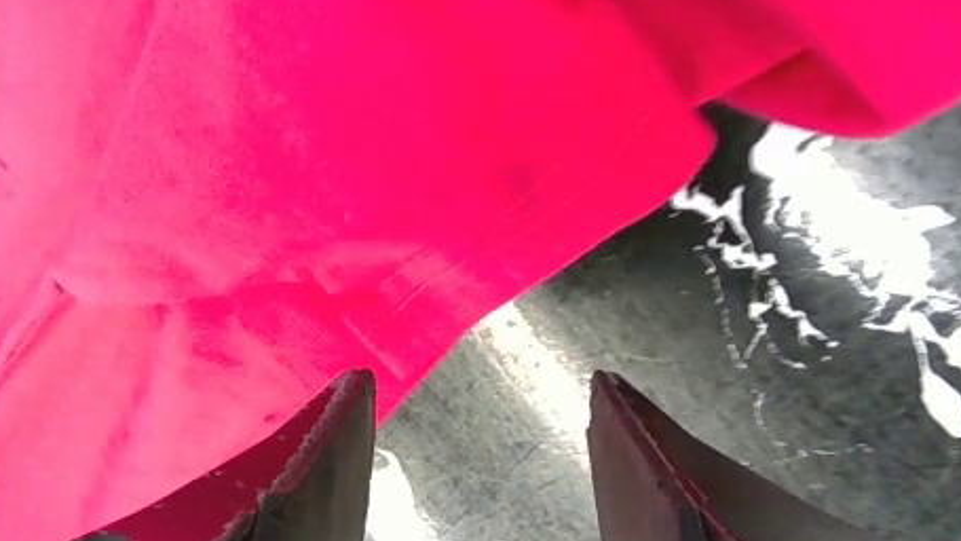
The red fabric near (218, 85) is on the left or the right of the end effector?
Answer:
left
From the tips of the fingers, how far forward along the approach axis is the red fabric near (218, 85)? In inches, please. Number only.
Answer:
2.0
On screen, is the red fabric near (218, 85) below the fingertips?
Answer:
no
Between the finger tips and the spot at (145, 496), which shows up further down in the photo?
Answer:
the spot at (145, 496)
